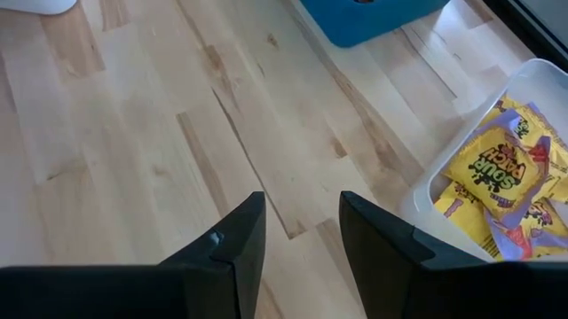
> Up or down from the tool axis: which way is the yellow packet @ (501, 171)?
down
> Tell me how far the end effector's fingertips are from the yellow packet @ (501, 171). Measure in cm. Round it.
20 cm
